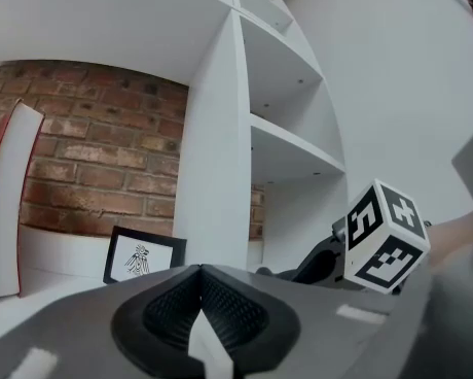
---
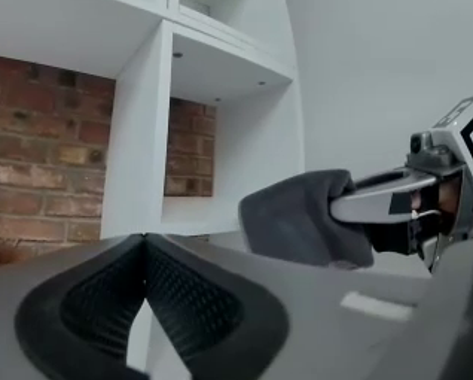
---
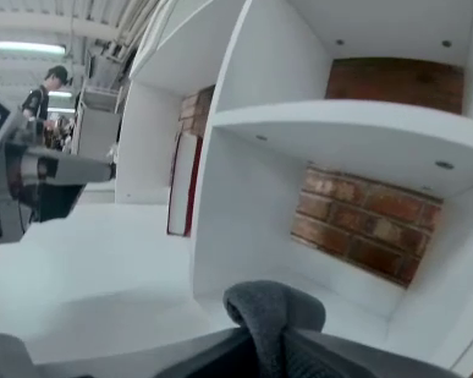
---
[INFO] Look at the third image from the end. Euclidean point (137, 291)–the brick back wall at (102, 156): 15.3 inches
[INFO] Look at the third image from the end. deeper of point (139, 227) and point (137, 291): Point (139, 227)
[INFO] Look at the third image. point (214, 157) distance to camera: 9.0 inches
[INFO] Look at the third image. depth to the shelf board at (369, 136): 4.2 inches
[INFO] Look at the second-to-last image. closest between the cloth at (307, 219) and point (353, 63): The cloth at (307, 219)
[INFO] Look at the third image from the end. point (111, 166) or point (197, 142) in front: Point (197, 142)
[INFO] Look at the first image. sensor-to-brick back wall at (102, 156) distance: 11.4 inches
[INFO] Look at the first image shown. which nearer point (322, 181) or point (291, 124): Point (322, 181)
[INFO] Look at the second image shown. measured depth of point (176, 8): 8.7 inches
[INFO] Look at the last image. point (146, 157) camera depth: 32.3 inches
